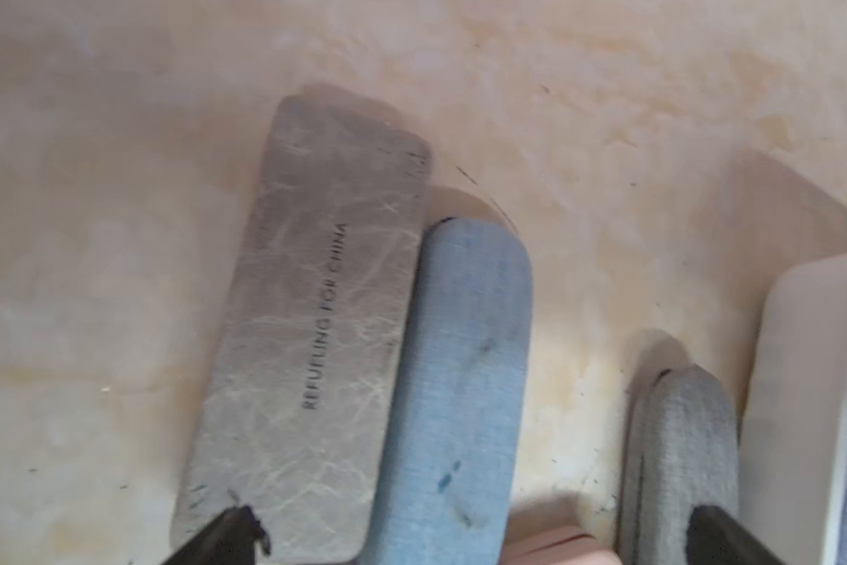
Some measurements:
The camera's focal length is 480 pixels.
Question: how far is the flat grey case at pixel <304, 322> off the gripper centerline, left or right? I need it in inches.
Answer: left by 2.3

Question: how far in front of the tool tip is the flat grey case at pixel <304, 322>, along the approach
I need it in inches. Number only.
Answer: 3.3

Question: How far should you strafe to line up with the loose blue case at pixel <451, 417>? I need it in inches.
Answer: left by 0.2

Question: Determine if the end effector, advanced 5 inches along its pointing direction, would still be short of the loose blue case at pixel <451, 417>.
Answer: nope

